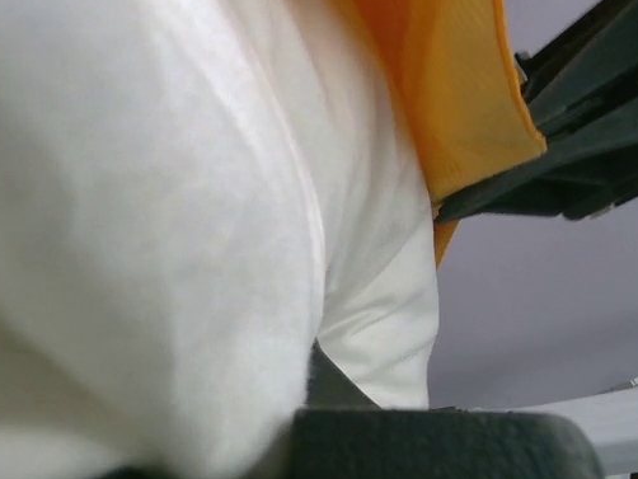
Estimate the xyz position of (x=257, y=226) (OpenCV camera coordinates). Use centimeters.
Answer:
(-1.0, -0.2, 8.1)

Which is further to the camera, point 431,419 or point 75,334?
point 75,334

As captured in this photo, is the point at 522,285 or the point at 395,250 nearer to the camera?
the point at 395,250

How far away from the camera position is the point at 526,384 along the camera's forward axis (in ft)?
2.453

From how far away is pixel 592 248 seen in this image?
0.658 meters

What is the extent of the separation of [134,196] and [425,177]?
12.2 centimetres

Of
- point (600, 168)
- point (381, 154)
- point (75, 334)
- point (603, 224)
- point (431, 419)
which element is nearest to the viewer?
point (431, 419)

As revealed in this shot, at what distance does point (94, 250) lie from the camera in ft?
0.218

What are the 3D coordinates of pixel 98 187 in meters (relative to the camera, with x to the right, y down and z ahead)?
(-0.030, -0.007, 0.067)

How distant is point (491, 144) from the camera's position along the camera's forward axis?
6.00 inches

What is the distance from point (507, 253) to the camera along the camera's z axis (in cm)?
66.8

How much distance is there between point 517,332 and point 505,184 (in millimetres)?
608

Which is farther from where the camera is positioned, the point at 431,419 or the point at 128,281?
the point at 128,281

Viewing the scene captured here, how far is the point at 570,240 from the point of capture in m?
0.657

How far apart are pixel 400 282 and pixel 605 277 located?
2.031 ft

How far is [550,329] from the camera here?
71.1cm

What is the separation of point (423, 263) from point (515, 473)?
0.143 meters

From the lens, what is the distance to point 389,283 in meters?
0.162

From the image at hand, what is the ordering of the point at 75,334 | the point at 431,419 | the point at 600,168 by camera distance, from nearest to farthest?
the point at 431,419 → the point at 75,334 → the point at 600,168

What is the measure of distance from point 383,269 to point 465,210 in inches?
1.40

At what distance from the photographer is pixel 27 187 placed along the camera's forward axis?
6.5cm

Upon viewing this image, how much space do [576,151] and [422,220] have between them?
5.3 cm

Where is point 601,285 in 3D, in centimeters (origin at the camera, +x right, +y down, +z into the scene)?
(37.7, 6.2, 67.8)
